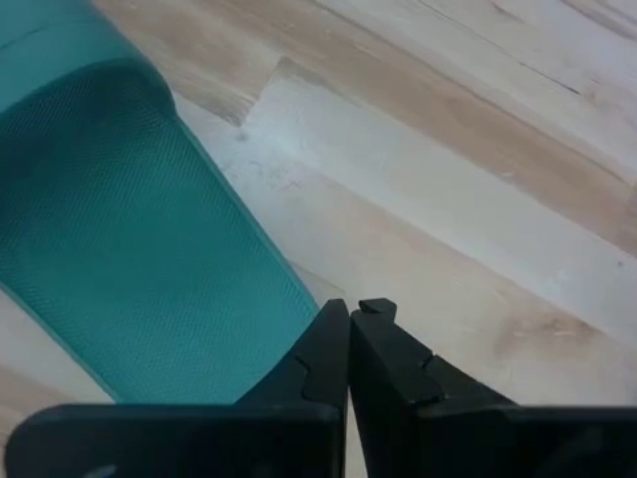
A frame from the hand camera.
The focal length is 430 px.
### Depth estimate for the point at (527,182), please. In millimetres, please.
224 millimetres

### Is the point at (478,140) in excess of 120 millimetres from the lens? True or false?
true

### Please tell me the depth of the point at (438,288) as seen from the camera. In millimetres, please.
208 millimetres

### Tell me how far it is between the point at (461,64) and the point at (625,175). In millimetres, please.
107 millimetres

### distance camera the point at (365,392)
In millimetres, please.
84 millimetres

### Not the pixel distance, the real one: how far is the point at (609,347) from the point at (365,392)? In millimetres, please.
192 millimetres

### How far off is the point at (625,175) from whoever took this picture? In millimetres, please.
234 millimetres

